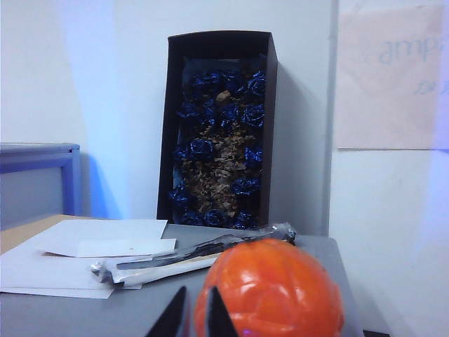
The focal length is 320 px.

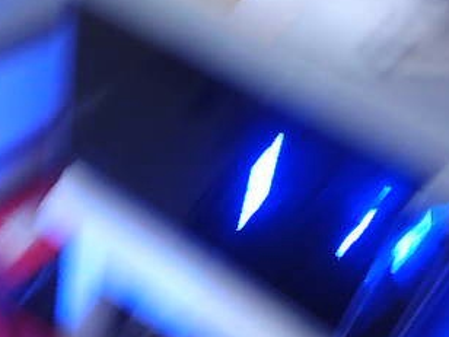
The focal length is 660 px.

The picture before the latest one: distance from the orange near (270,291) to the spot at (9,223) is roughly 66.9 centimeters
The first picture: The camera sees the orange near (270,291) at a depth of 14.4 centimeters.
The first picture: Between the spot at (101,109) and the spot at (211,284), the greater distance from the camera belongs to the spot at (101,109).
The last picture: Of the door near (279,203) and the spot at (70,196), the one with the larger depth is the spot at (70,196).
